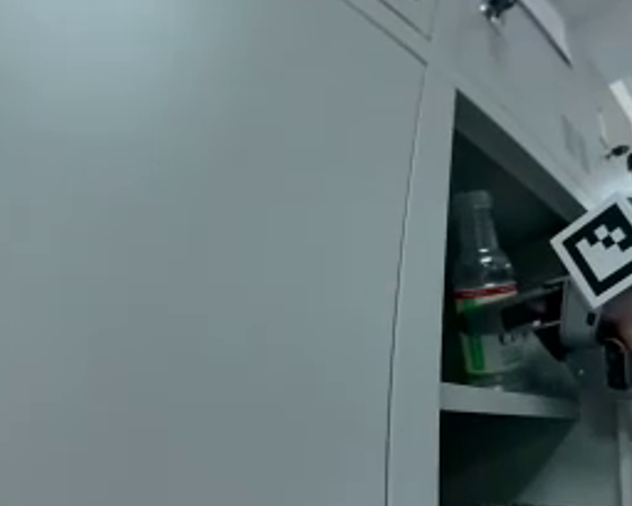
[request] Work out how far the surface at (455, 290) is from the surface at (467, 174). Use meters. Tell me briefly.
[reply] The estimated distance from the surface at (467, 174) to the surface at (455, 290) is 0.115 m.
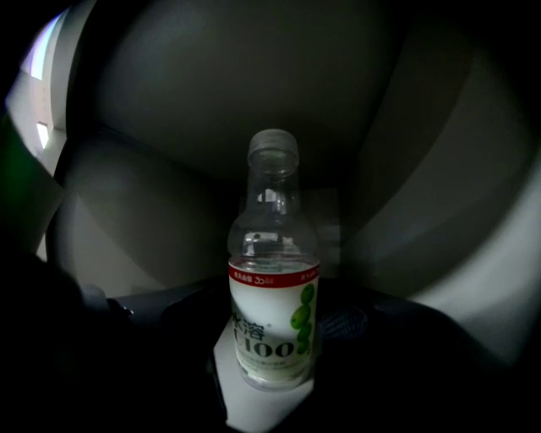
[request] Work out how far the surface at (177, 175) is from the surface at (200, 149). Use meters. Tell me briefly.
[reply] The estimated distance from the surface at (200, 149) to the surface at (177, 175) is 0.079 m.
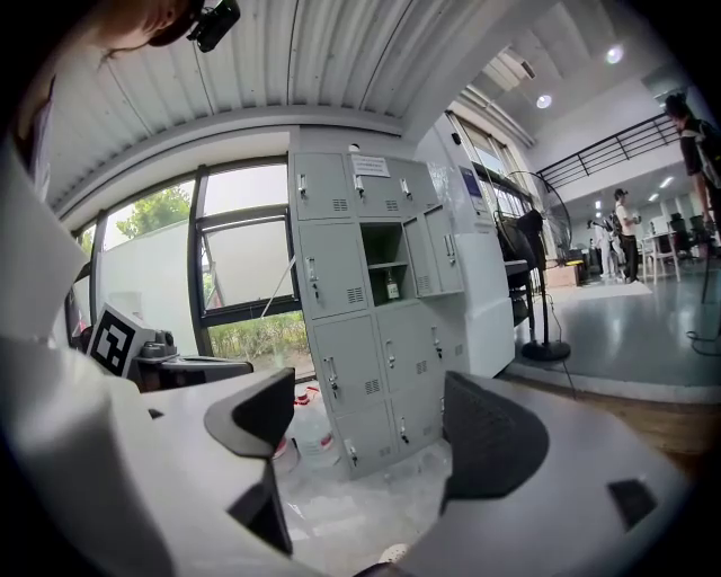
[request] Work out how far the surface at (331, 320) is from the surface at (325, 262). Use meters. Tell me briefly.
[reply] The estimated distance from the surface at (325, 262) to the surface at (331, 320) is 0.261 m.
